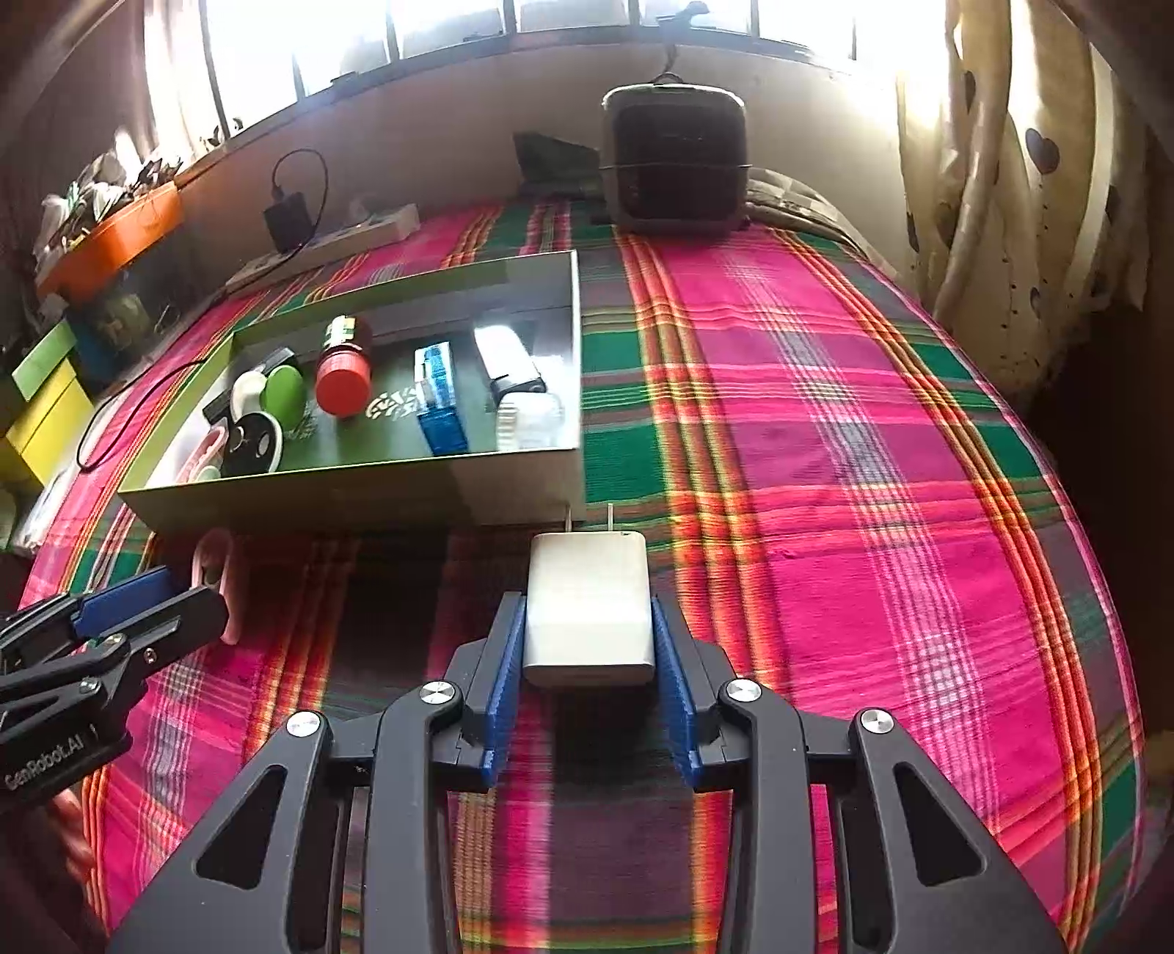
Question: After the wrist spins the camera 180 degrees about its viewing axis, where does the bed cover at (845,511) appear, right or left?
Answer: left

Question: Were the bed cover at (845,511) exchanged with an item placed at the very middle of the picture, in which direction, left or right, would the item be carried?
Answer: right

